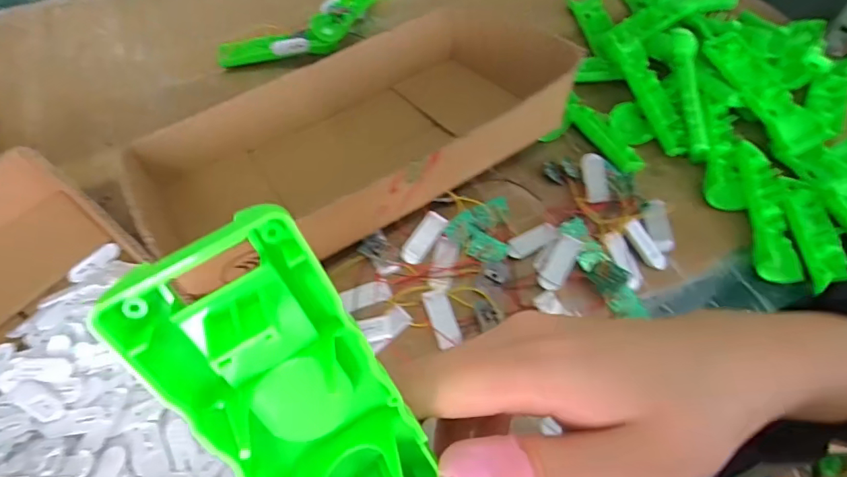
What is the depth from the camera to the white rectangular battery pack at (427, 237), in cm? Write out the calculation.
Edge pixels: (440, 215), (405, 262)
Physical size across the line of sight ≈ 5.9 cm
Size in pixels = √((440 - 405)² + (262 - 215)²) = 59 px
Focal length ≈ 470 px
Distance from the camera = focal length · physical size / size in pixels = 470 · 5.9 / 59 = 47.0 cm
